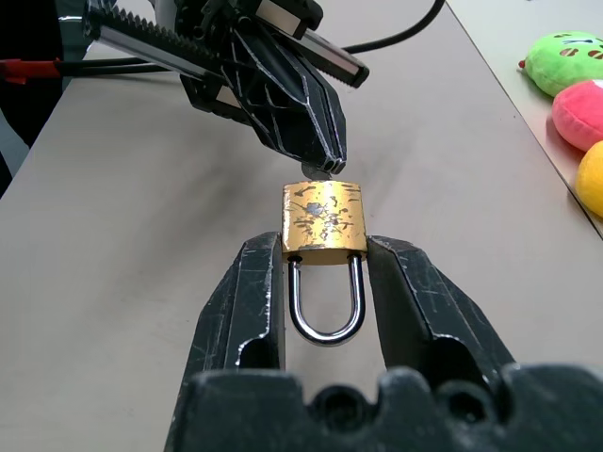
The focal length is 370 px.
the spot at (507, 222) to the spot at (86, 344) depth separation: 3.6 inches
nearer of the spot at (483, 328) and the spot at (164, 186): The spot at (483, 328)
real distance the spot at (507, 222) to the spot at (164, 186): 8.9 inches
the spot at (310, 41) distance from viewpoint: 6.3 inches
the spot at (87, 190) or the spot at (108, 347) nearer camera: The spot at (108, 347)
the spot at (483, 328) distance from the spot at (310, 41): 5.5 inches
